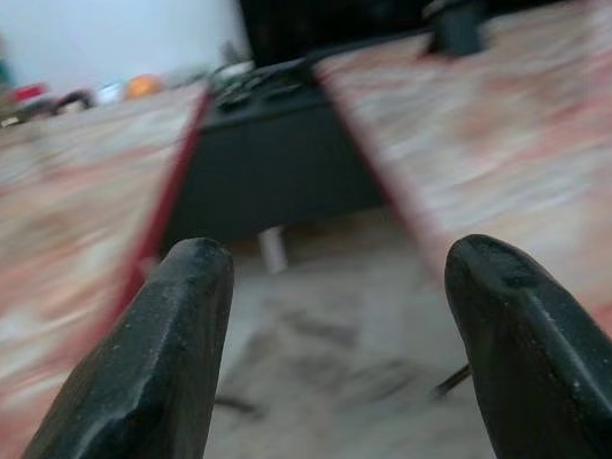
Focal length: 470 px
From the viewpoint of this photo, the surface at (114, 257) is 35.9 cm away.
Relative to the camera, the surface at (130, 311) sits at a depth of 6.9 cm.
The additional distance from the camera to the surface at (513, 149), beyond the surface at (534, 267), is 28.9 cm.
Compared with the surface at (79, 272), the surface at (377, 104) is farther from the lens by 24.1 cm.
Seen from the camera, the surface at (146, 368) lies at a depth of 5.8 cm.
As the crow flies, the surface at (79, 272) to the surface at (534, 267) is 34.1 cm.
